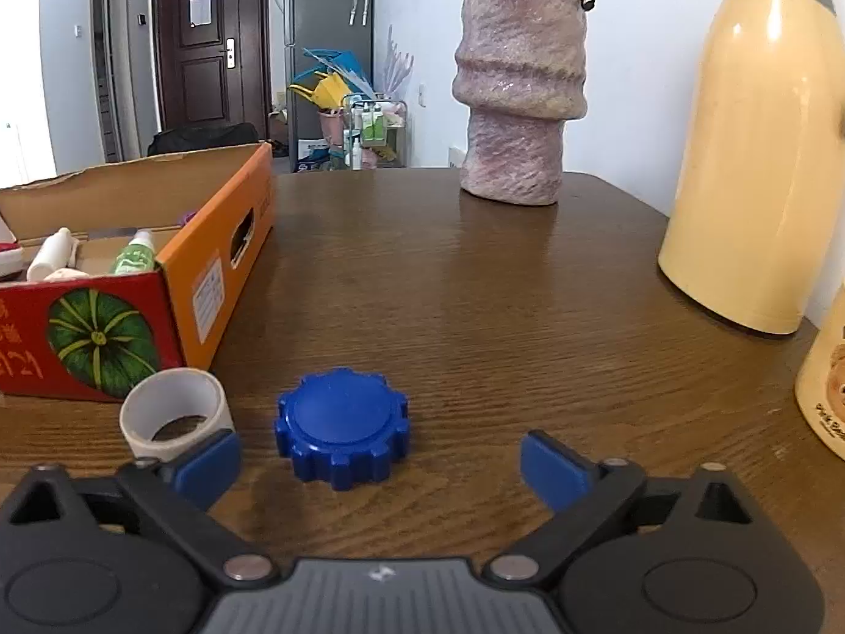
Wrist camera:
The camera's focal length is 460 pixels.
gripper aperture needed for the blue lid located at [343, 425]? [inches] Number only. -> 2.0
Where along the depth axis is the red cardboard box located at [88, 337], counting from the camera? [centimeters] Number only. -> 16.7
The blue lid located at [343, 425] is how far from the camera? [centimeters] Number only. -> 16.7
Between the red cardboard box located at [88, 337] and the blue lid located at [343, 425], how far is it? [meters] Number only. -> 0.117
